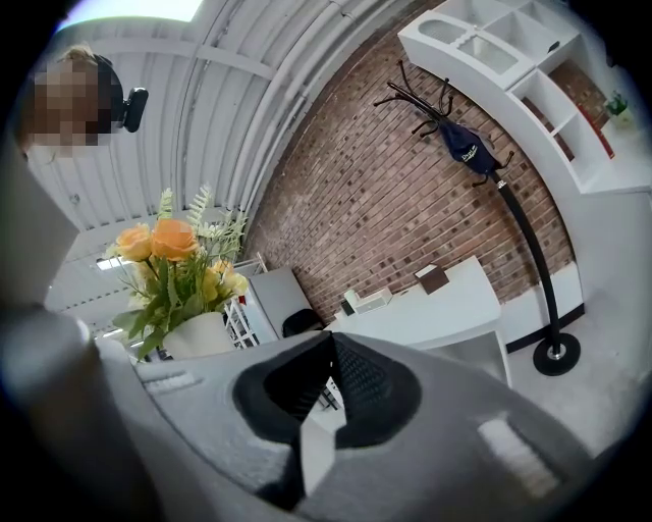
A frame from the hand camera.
Does pixel <315, 233> lie farther from the camera than pixel <437, 167>? Yes
Does pixel <415, 226> lie farther from the camera than pixel <341, 157>? No
Does pixel <459, 210> lie farther from the camera than pixel <292, 309>? No
Tell me how far it is between pixel <341, 157> and pixel <459, 210>. A rough figure will do. 39 inches
Compute the depth of pixel <276, 257> in camera coordinates. A rough figure will do. 87 inches
How far apart are pixel <415, 226> and pixel <276, 257> in real space, point to point? A rough figure will do. 73 inches
